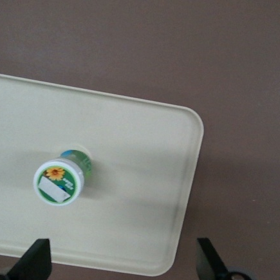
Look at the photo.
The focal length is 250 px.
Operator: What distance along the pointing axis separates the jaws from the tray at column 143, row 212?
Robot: 0.222 meters
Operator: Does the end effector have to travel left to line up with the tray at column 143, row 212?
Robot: No
